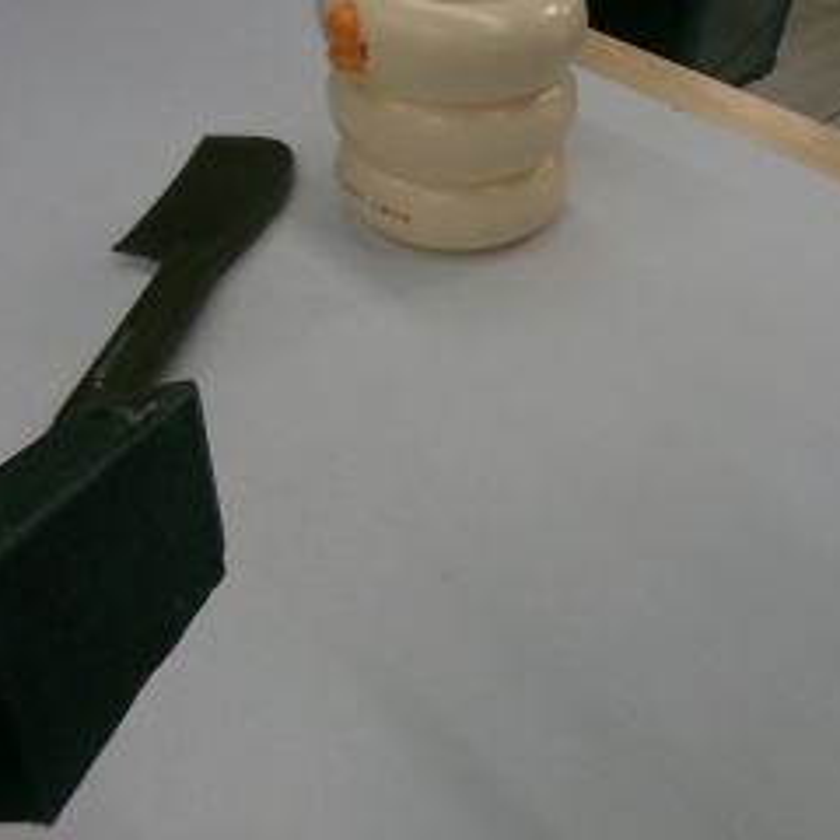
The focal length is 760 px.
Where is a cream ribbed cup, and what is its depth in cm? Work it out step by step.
Pixel: (456, 117)
Opposite edges: (337, 126), (568, 126)
Apparent span = 568 - 337 = 231 px
Real span: about 9.0 cm
Distance from the camera = focal length * real span / apparent span = 760 * 9.0 / 231 = 29.6 cm
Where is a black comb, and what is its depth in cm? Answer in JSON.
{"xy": [183, 264], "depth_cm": 29.1}
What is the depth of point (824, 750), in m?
0.195
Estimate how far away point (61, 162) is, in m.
0.350
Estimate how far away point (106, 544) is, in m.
0.068
